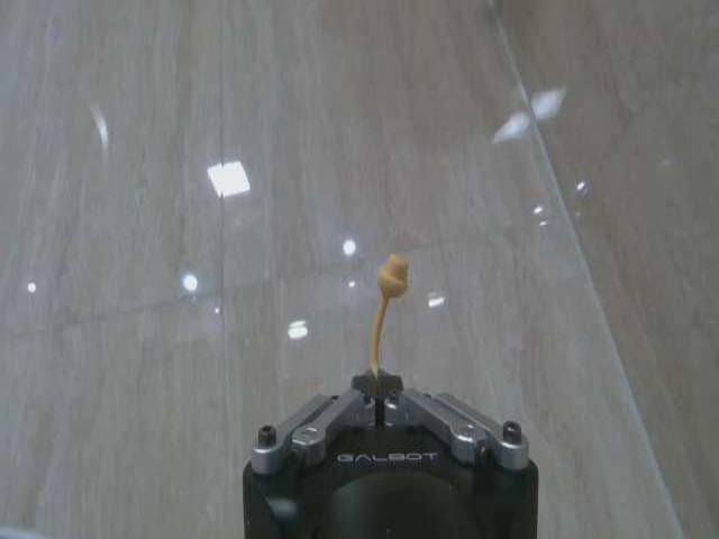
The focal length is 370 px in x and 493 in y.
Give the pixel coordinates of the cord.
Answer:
(392, 276)

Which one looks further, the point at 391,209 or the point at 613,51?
the point at 391,209

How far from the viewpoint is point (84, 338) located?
470 millimetres

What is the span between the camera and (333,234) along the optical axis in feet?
1.676

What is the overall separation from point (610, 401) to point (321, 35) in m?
0.604

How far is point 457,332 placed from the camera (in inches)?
18.05

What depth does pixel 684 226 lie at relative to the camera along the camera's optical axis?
1.099 ft

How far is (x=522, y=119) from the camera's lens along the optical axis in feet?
1.857

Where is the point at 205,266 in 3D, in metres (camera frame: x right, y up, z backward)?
(-0.220, 0.002, -0.501)

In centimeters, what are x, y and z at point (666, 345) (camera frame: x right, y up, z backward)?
(31.8, -6.1, -36.9)

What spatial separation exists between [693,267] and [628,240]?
0.077m

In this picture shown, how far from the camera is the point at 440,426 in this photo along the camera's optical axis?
13.8 centimetres

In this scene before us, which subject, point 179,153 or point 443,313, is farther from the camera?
point 179,153

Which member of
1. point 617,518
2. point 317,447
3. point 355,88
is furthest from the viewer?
point 355,88

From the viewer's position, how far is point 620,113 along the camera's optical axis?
396 mm

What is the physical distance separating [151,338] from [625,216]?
59.1 cm

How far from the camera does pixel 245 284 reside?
489 millimetres

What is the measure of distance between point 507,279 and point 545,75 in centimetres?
23.8
